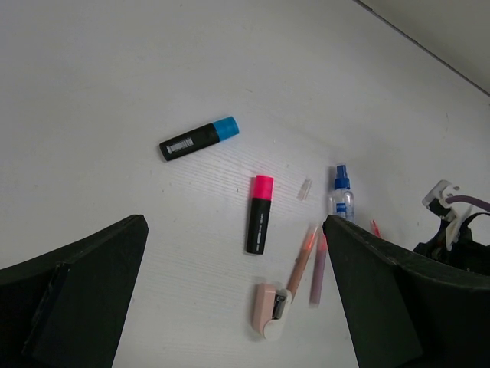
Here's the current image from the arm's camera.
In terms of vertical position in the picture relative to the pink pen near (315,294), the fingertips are further up.
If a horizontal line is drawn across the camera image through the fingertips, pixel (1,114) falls above it.
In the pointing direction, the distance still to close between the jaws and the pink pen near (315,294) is 2.7 in.
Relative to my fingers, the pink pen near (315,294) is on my right.
